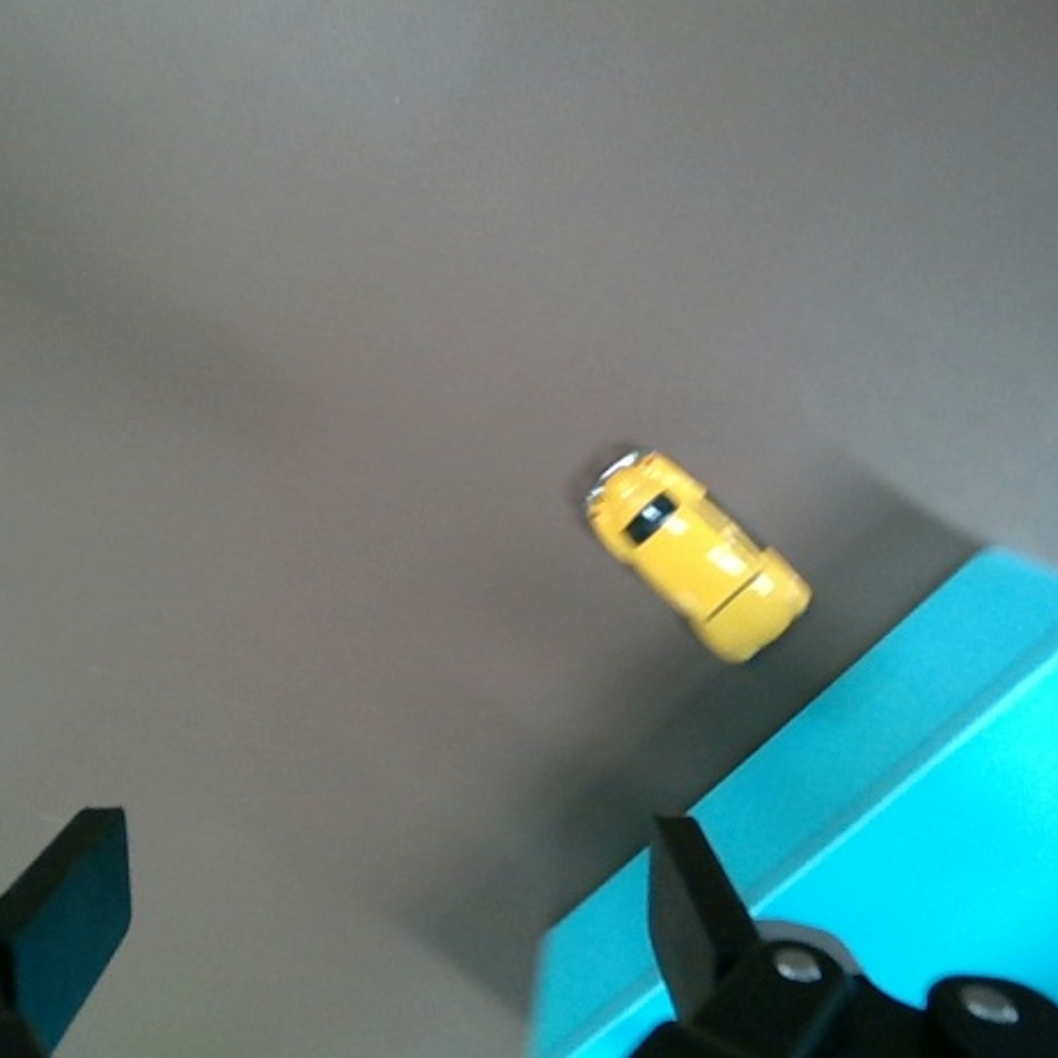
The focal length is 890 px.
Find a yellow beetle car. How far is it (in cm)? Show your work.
Location: (650, 512)
Edges: (609, 469), (778, 634)
Apparent size = sqrt((778 - 609)^2 + (634 - 469)^2) = 236 px
True size: about 10.2 cm
Depth = focal length * true size / apparent size = 890 * 10.2 / 236 = 38.5 cm
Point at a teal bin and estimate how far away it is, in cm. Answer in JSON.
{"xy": [967, 811], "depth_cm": 43.0}
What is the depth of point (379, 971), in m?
0.486
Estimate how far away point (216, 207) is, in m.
0.389
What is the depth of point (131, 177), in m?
0.389
